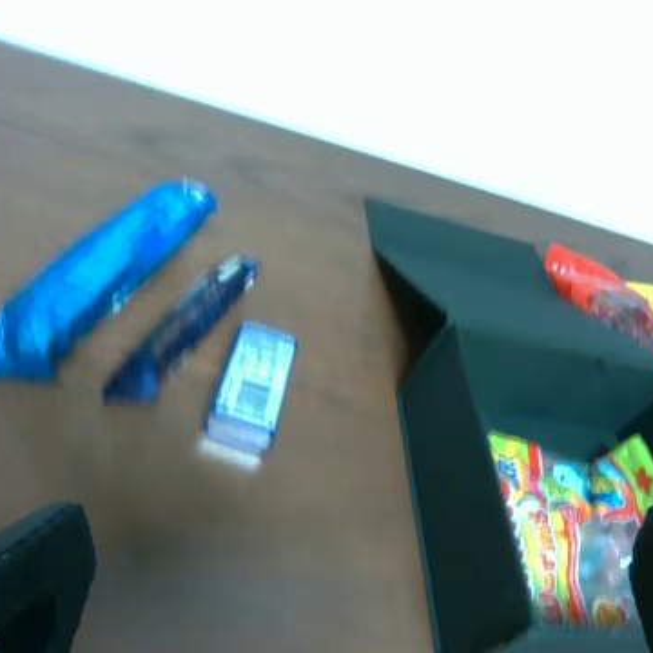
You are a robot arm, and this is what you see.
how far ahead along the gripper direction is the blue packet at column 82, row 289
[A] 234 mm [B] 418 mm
A
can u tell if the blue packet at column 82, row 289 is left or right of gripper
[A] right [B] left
B
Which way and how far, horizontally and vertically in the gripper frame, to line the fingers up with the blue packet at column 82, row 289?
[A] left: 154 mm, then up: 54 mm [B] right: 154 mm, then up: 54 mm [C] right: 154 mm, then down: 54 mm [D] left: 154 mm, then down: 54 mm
D
